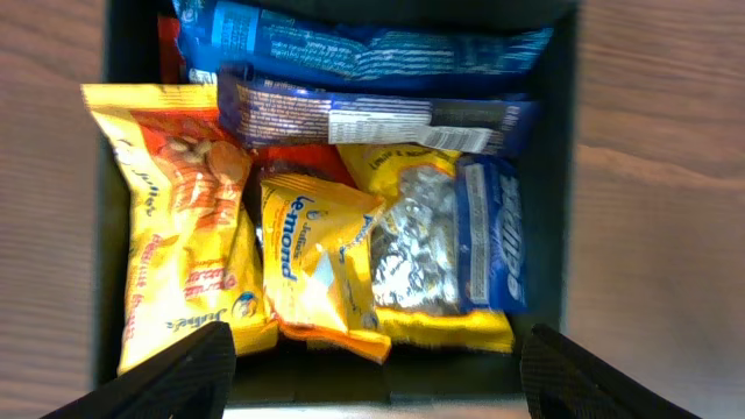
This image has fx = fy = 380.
What left-right shift would put the TCP in line with the yellow cheese bag near (319,215)? In millimetres, please. Number only. Count right as positive. -22
State the distance between the gripper fingertips and the yellow cheese packet near (404,172). In millimetres, please. Number only. 101
Tell me how the hand must move, in its own frame, to be at the dark blue snack packet near (487,185). In millimetres, please. Number only. Use signs: + is right and down and forward. (56, -1, 101)
How far does the hand have to reach forward to get level with the yellow cheese bag near (319,215)? In millimetres, please. Number only. 66
